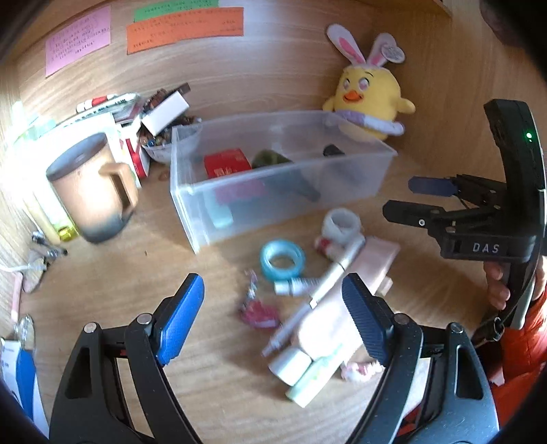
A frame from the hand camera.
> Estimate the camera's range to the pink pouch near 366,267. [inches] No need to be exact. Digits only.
6
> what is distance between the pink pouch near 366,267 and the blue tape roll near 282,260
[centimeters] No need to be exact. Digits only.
8
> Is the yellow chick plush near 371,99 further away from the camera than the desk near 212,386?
Yes
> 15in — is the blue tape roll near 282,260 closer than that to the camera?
Yes
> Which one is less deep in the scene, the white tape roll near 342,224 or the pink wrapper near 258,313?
pink wrapper
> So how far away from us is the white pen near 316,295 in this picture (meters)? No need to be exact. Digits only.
0.15
